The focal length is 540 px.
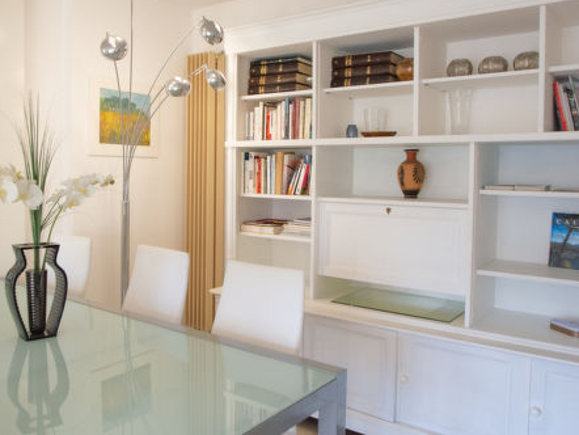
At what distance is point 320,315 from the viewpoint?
9.44 feet

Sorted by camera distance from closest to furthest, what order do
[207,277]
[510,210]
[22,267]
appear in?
[22,267], [510,210], [207,277]

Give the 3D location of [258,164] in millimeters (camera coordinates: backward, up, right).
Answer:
(-3313, 328, -197)

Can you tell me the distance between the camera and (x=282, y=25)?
9.87 ft

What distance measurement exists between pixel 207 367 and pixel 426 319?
139 cm

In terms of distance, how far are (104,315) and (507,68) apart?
2168 millimetres

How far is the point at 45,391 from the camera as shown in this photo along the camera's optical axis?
141cm

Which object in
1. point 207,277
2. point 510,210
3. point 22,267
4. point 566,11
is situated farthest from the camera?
point 207,277

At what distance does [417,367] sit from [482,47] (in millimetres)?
1615

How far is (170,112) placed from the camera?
3623 millimetres

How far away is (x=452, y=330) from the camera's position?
2.63 meters

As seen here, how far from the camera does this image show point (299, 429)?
2.98 m

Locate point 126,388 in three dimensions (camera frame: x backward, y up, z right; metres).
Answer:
(-1.47, -0.47, -0.45)

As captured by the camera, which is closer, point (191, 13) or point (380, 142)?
point (380, 142)

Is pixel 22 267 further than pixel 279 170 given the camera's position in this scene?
No

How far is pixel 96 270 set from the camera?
10.6 feet

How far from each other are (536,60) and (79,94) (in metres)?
2.38

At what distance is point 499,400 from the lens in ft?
8.21

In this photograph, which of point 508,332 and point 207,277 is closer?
point 508,332

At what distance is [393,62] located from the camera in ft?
9.41

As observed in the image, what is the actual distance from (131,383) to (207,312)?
2017 mm

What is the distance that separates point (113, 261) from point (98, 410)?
2.09 meters

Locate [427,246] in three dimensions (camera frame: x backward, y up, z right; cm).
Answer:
(-273, -13, 65)
